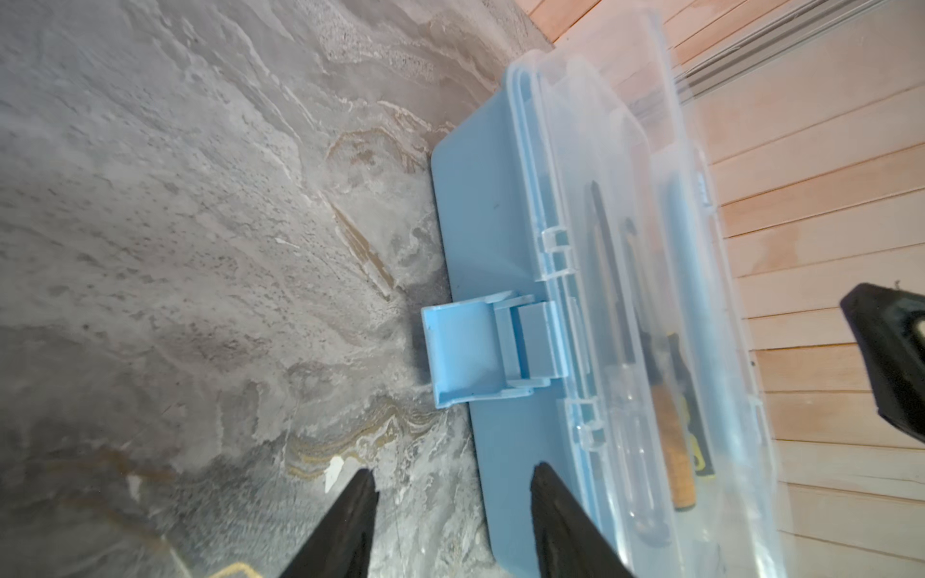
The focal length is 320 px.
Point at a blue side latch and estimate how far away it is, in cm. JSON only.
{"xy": [496, 346], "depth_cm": 16.5}
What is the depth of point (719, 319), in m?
0.129
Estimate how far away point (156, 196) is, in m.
0.111
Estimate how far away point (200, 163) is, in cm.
12.2
